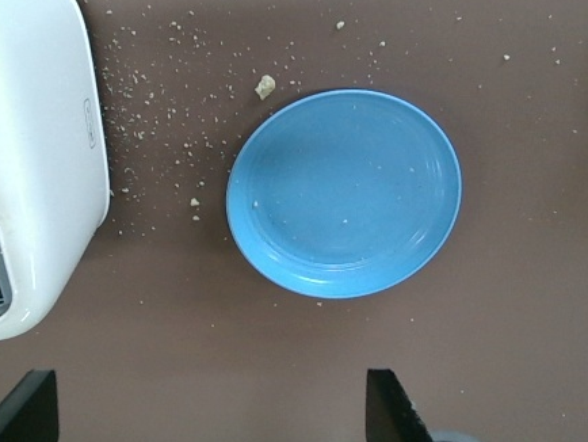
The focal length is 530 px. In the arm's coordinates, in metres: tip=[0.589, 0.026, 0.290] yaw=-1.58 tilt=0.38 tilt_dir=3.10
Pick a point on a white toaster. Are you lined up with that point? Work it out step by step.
White toaster: pixel (12, 82)
Going straight down, the gripper lands at: (237, 95)
Error right in the picture: about -0.115 m
Error up in the picture: about 0.054 m
Picture right, in the arm's axes = (cos(yaw), sin(yaw)) = (cos(-1.58), sin(-1.58)) = (-0.009, -1.000)
Picture up, in the arm's axes = (-sin(yaw), cos(yaw)) = (1.000, -0.009)
Move = error right * picture right + error up * picture up = -0.115 * (-0.009, -1.000) + 0.054 * (1.000, -0.009) = (0.055, 0.115) m
New position = tip + move = (0.589, 0.026) + (0.055, 0.115) = (0.644, 0.141) m
Length of the move = sqrt(0.055^2 + 0.115^2) = 0.127 m
Lined up (within 0.02 m)? 0.127 >= 0.02, so no
